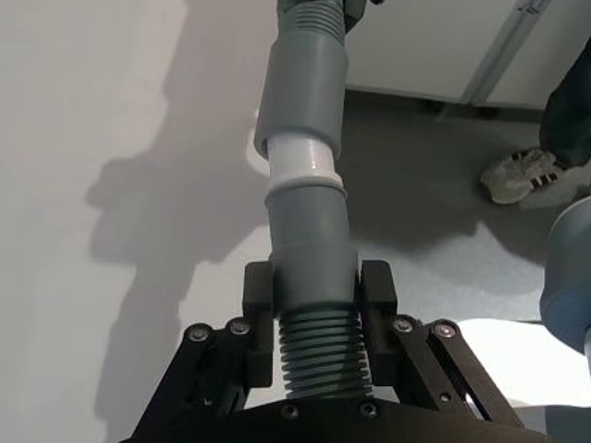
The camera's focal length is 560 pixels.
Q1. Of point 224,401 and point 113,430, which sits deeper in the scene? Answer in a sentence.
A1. Point 113,430 is deeper.

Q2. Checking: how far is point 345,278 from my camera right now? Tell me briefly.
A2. About 0.176 m.

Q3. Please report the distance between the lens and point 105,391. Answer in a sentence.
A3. That's 0.279 m.

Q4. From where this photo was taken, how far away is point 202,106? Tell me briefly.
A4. 0.373 m.

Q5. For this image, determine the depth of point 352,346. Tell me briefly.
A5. Looks like 0.168 m.

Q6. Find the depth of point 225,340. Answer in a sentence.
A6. I'd estimate 0.159 m.

